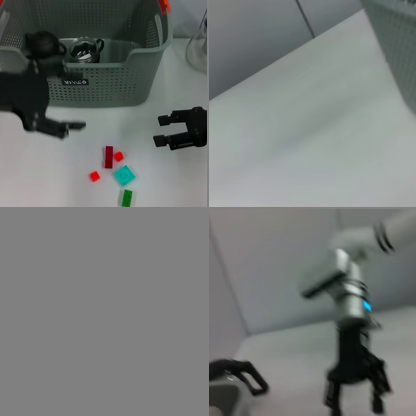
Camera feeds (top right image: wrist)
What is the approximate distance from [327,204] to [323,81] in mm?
249

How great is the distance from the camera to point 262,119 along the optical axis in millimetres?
641

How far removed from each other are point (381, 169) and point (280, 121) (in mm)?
201

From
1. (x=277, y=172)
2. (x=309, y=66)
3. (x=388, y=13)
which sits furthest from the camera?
(x=309, y=66)

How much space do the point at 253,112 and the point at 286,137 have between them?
11.8 cm

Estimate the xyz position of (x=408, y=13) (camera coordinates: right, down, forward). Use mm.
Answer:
(69, -65, 329)

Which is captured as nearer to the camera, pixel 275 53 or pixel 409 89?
pixel 409 89

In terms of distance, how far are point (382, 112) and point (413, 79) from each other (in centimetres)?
11.3

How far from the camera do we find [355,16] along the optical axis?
0.80 m

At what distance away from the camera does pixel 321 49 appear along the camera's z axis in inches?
29.38

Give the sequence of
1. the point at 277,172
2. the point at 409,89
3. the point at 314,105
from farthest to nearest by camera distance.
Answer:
the point at 314,105, the point at 277,172, the point at 409,89

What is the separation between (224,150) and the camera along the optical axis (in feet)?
2.02

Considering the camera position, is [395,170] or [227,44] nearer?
[395,170]

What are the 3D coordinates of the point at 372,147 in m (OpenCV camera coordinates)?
(0.064, 0.046, 0.482)

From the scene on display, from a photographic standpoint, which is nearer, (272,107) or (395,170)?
(395,170)

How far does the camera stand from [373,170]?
1.483 ft

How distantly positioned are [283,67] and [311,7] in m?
0.15

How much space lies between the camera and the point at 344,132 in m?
0.52

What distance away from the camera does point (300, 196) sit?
1.530ft

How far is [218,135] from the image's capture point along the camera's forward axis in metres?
0.66

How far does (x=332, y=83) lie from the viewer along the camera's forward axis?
63.5 centimetres

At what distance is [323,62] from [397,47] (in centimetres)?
29.9

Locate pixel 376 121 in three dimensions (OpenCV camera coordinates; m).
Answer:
(0.072, 0.021, 0.516)
